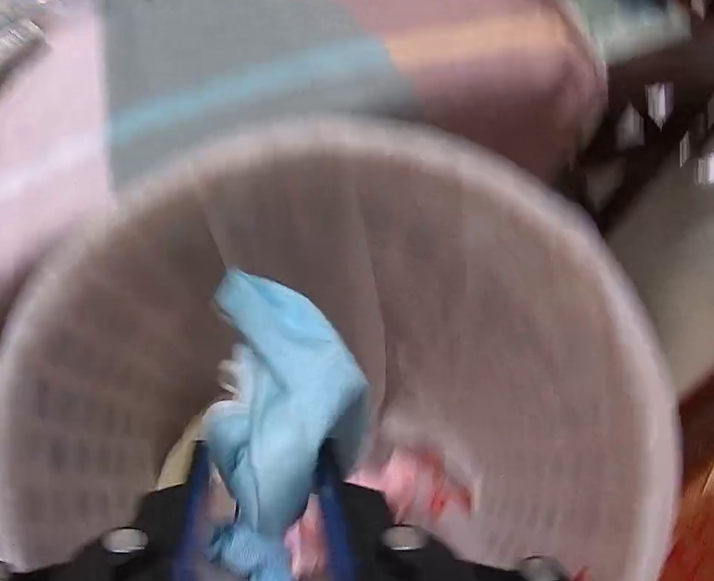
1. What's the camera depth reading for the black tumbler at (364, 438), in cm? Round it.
I can't tell, because I don't see any black tumbler.
2. Depth to pixel (360, 530), please. (in cm) Round it.
Approximately 8 centimetres
3. Checking: how far is pixel (263, 577) from my camera right now, in cm? Round it.
Approximately 26 centimetres
